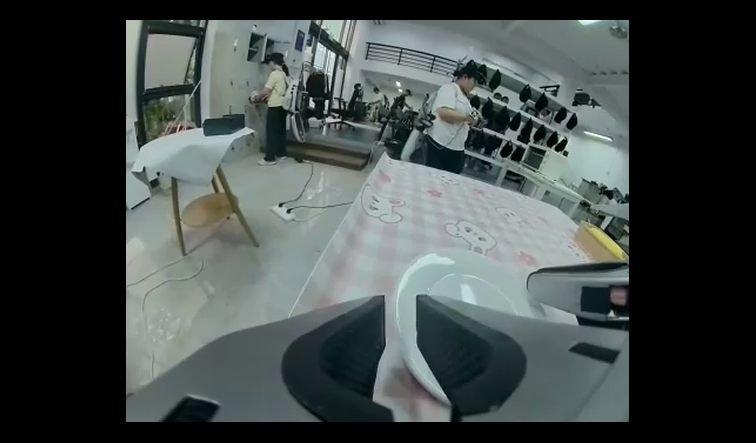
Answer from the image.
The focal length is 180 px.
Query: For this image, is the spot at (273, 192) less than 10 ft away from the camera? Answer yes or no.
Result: yes
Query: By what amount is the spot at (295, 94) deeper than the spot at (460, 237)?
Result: 6.0 ft
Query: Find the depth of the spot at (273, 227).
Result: 4.2 ft
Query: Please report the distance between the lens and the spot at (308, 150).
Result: 8.9 ft
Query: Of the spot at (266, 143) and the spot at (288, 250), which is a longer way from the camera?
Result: the spot at (266, 143)
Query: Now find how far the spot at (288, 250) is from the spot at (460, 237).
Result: 3.7 ft
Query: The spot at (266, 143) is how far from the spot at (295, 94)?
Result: 2.6 ft
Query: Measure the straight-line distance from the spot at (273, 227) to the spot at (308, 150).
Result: 6.2 ft
